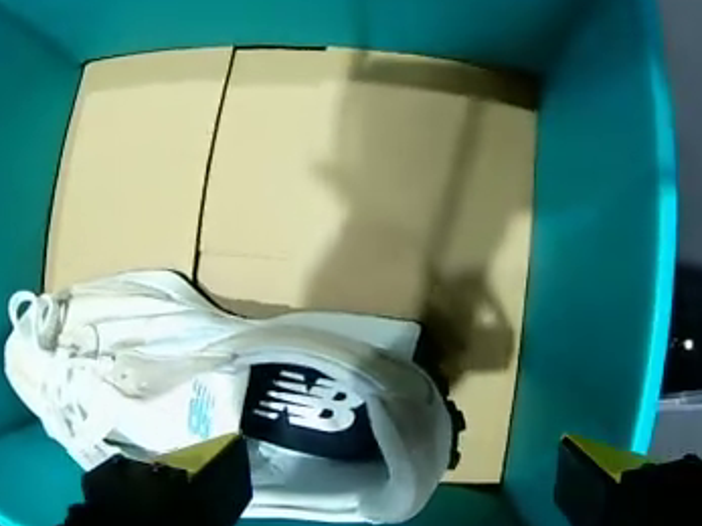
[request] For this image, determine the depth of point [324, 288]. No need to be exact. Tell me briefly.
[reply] The distance from the camera to point [324, 288] is 10 inches.
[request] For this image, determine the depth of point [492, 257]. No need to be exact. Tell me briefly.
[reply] The distance from the camera to point [492, 257] is 10 inches.
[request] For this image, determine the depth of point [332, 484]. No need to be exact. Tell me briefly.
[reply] The distance from the camera to point [332, 484] is 7 inches.
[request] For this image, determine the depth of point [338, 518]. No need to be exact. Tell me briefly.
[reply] The distance from the camera to point [338, 518] is 6 inches.
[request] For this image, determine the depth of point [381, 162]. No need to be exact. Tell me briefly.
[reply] The distance from the camera to point [381, 162] is 10 inches.
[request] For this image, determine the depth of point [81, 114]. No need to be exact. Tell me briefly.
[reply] The distance from the camera to point [81, 114] is 11 inches.
